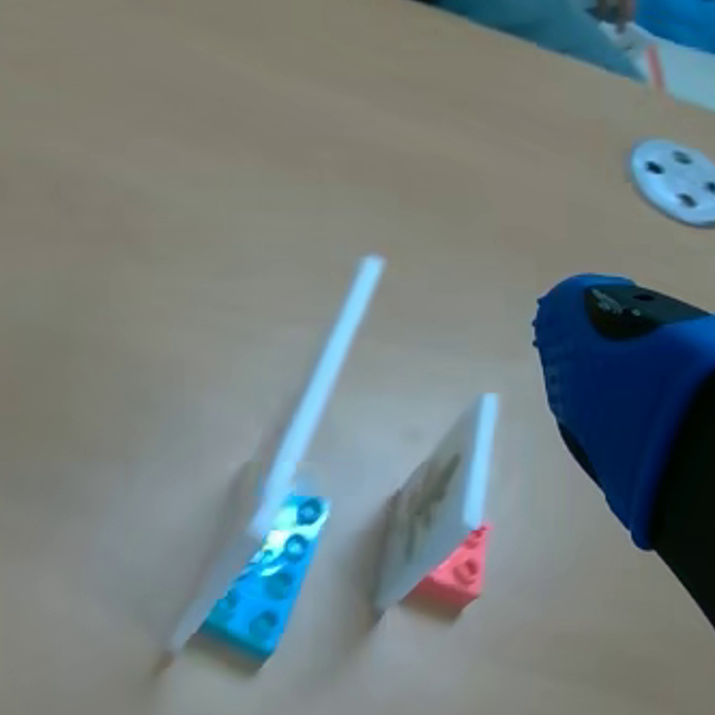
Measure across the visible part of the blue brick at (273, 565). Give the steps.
Real size ≈ 6.5 cm
Edges: (232, 649), (309, 495)
Size in pixels = √((309 − 232)² + (649 − 495)²) = 172 px
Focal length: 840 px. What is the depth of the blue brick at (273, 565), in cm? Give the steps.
Depth = focal length × real size / size in pixels = 840 × 6.5 / 172 = 31.7 cm
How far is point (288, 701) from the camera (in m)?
0.315
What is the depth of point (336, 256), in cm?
44.4
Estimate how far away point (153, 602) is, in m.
0.325
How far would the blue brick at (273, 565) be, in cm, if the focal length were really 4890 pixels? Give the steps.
Depth = focal length × real size / size in pixels = 4890 × 6.5 / 172 = 184.8 cm
